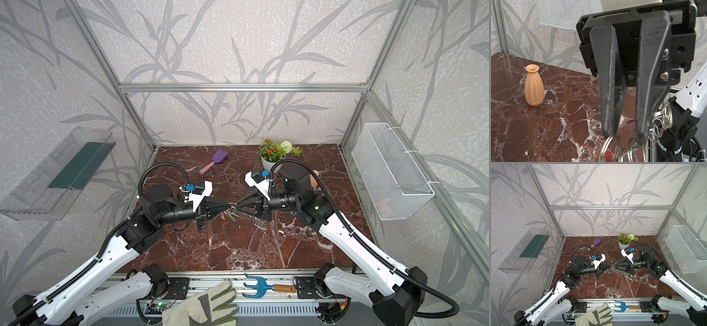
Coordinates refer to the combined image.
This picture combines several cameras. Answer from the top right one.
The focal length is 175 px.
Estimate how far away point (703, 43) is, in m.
0.671
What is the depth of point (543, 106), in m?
0.588
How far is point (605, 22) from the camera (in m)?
0.147
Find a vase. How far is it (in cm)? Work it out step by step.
Position in the image: (534, 86)
Edge pixels: (530, 64), (536, 106)
Apparent span = sqrt((536 - 530)^2 + (106 - 64)^2) = 42 px
Physical span: about 13.1 cm
Depth = focal length * physical span / apparent span = 175 * 13.1 / 42 = 54.6 cm
